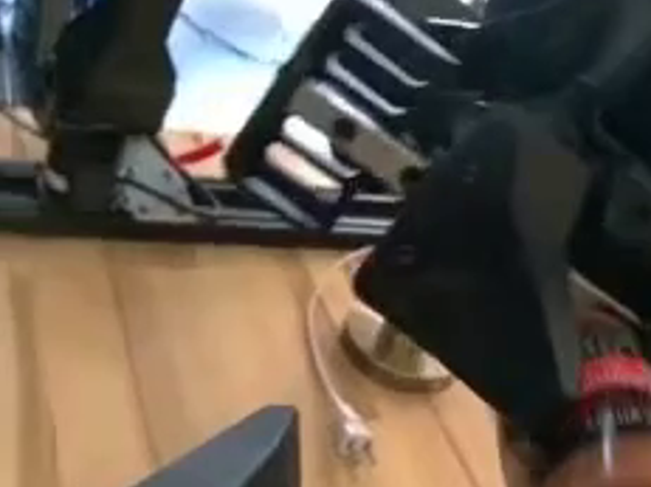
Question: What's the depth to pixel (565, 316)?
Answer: 16.7 cm

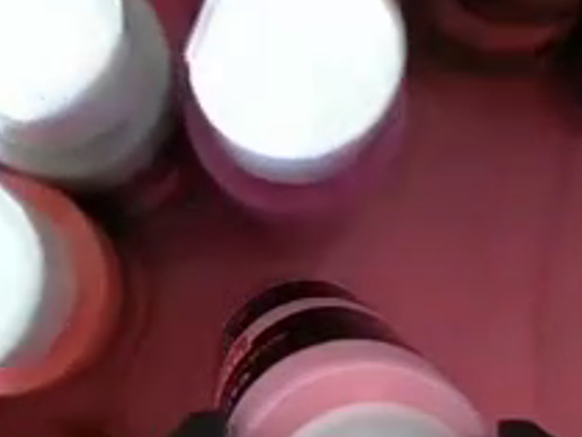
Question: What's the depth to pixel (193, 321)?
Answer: 20.9 cm

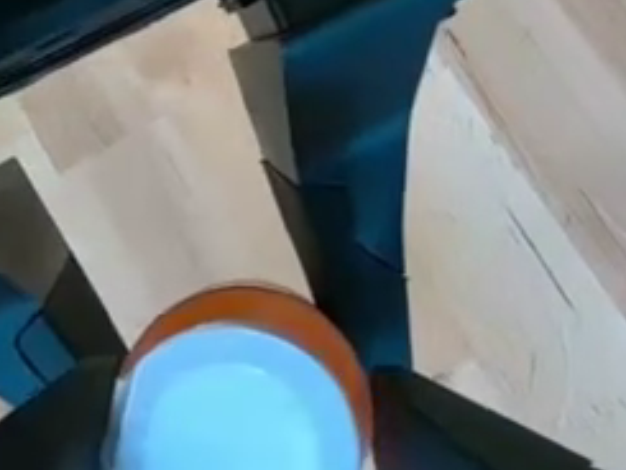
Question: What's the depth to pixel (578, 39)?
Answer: 30.0 cm

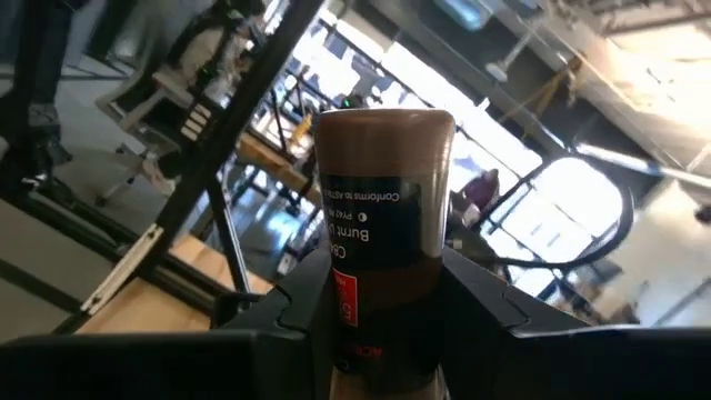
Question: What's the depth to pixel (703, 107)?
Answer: 303.2 cm

